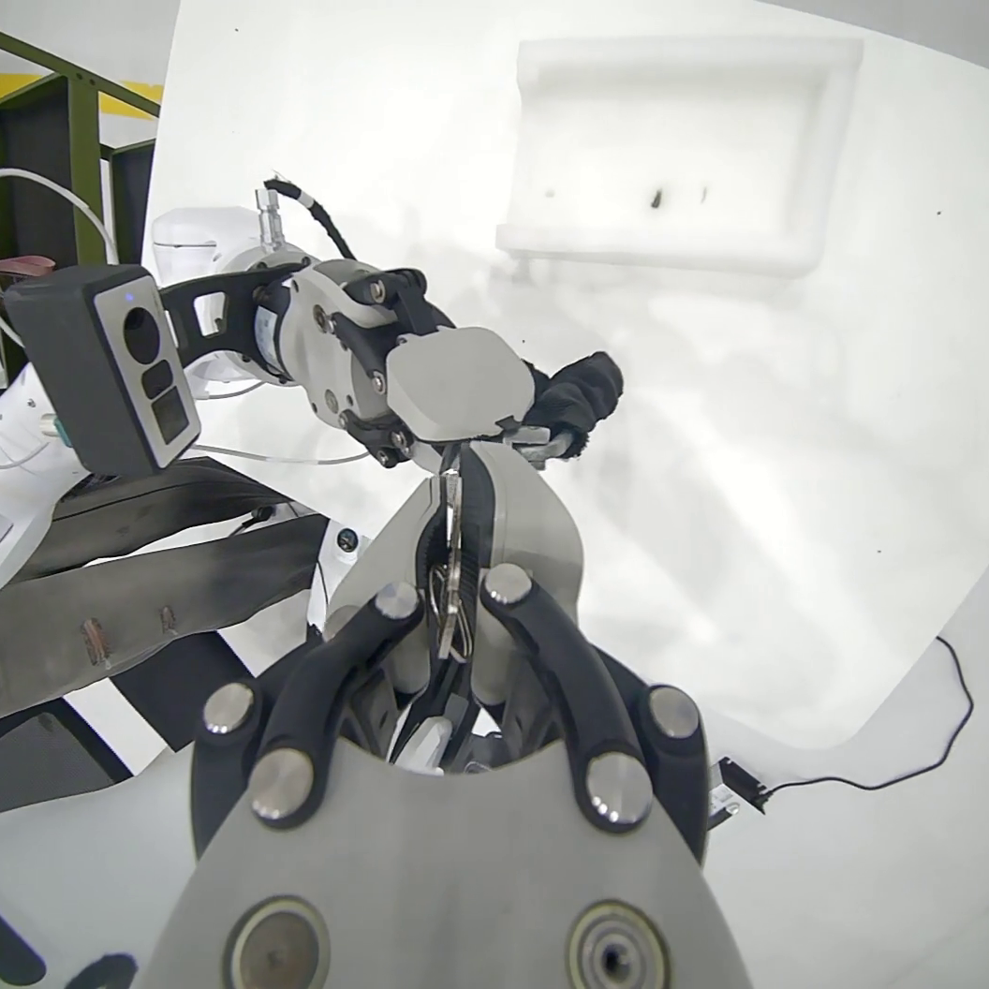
Q: How far is the white foam tray at pixel <679, 158> from me, looking through this camera?
(A) 16.7 cm (B) 35.3 cm
A: (B)
Q: Width of the white foam tray at pixel <679, 158> please.
(A) 13.1 cm (B) 18.4 cm
A: (B)
Q: What's the physical length of the white foam tray at pixel <679, 158>?
(A) 3.7 cm (B) 7.1 cm (C) 26.4 cm (D) 13.7 cm
A: (C)
